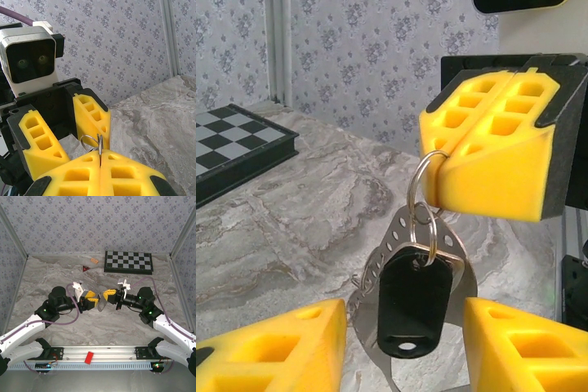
Input: distance gripper fingertips→the black-headed key @ (415,303)?
Output: 0.6 cm
